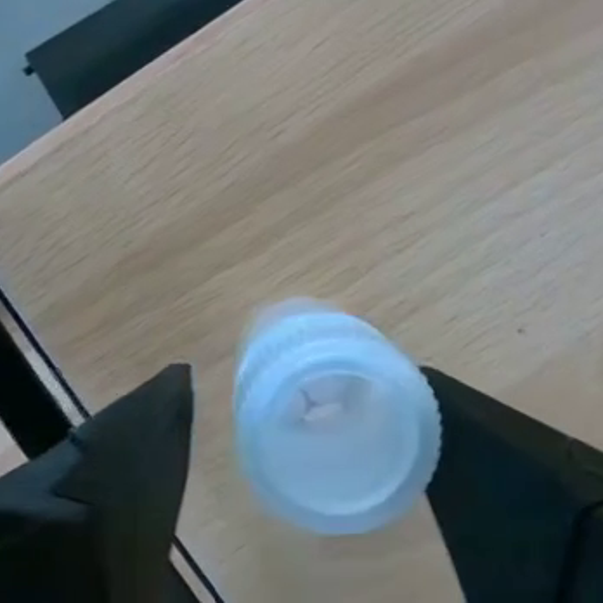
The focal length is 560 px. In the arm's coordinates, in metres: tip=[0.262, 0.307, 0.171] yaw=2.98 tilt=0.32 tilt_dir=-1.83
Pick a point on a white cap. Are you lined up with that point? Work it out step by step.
White cap: pixel (335, 404)
Going straight down, the gripper lands at: (311, 393)
Gap right in the picture ≈ 0.000 m
Gap up in the picture ≈ 0.003 m
Picture right, in the arm's axes = (cos(yaw), sin(yaw)) = (cos(2.98), sin(2.98)) = (-0.987, 0.161)
Picture up, in the arm's axes = (-sin(yaw), cos(yaw)) = (-0.161, -0.987)
Move = gap right * picture right + gap up * picture up = 0.000 * (-0.987, 0.161) + 0.003 * (-0.161, -0.987) = (0.000, -0.003) m
New position = tip + move = (0.262, 0.307) + (0.000, -0.003) = (0.262, 0.304) m
Distance to move = sqrt(0.000^2 + (-0.003)^2) = 0.003 m
Lined up (within 0.02 m)? 0.003 < 0.02, so yes
